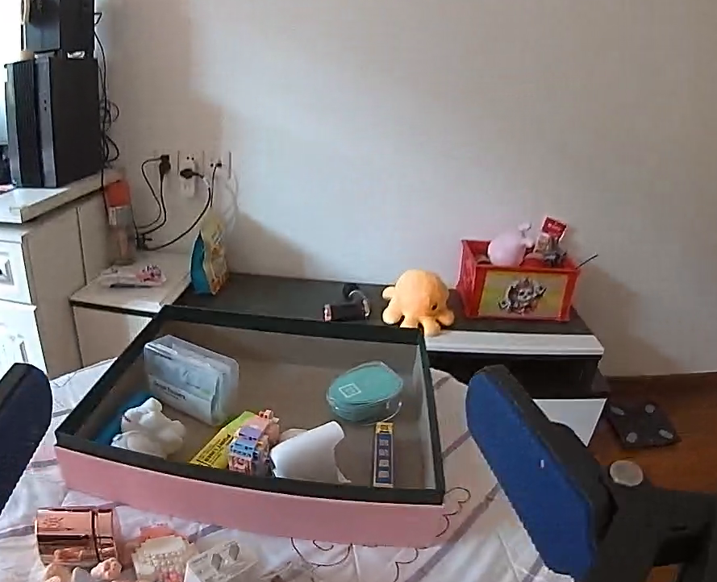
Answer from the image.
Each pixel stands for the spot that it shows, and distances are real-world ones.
how far is it the spot at pixel (614, 291) to the spot at pixel (193, 130)

1.50 m

How far is the spot at pixel (386, 463) from where the picture was taken?

0.38 m

Which has the lower depth value, the spot at pixel (387, 331) or the spot at pixel (193, 130)?

the spot at pixel (387, 331)

How far off is the spot at pixel (389, 305) from whoever took this picture?

1.34 m

Find the distance between the spot at pixel (360, 185) and the camera.

1.46 m

checking depth order, the spot at pixel (302, 488) or the spot at pixel (614, 291) nearer the camera?

the spot at pixel (302, 488)

Compute the norm of the vector from the spot at pixel (386, 463) to the spot at pixel (387, 331).

0.17 m

